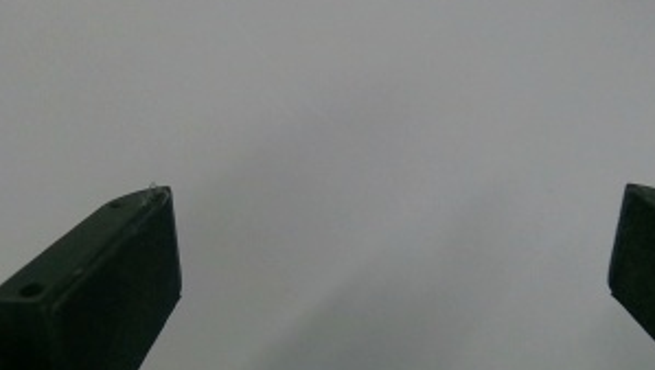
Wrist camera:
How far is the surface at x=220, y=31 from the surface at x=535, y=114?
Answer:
~144 mm
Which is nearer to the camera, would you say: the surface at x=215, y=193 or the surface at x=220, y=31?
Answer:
Should be the surface at x=215, y=193.
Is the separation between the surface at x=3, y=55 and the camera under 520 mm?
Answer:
yep
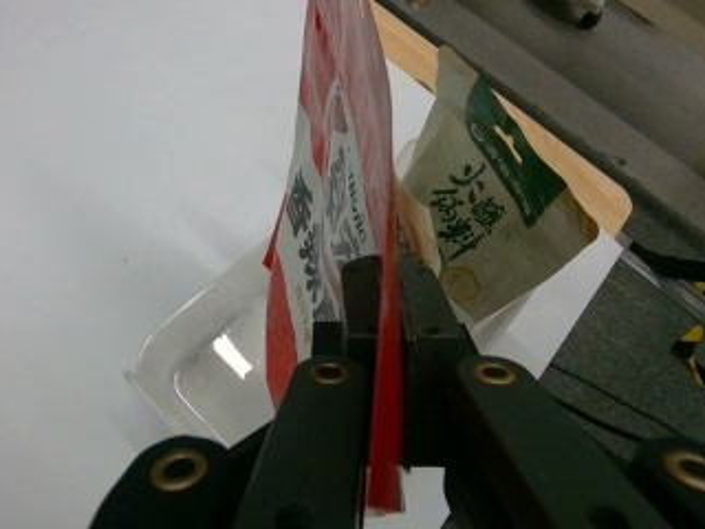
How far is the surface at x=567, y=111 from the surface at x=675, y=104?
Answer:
~433 mm
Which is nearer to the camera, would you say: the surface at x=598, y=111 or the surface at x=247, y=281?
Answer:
Should be the surface at x=247, y=281.
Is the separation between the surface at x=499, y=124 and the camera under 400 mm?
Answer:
yep
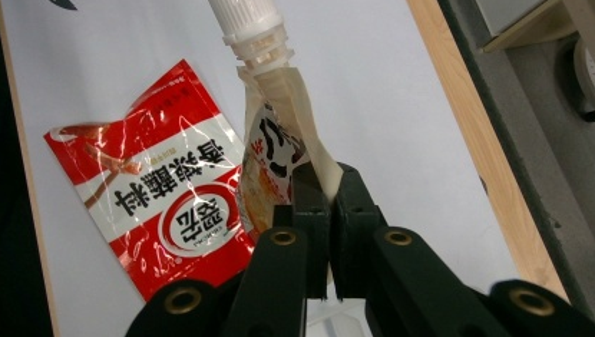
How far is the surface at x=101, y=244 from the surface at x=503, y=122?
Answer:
~1517 mm
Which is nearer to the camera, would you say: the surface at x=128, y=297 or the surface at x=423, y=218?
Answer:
Should be the surface at x=128, y=297.
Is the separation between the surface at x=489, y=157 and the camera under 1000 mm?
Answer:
yep
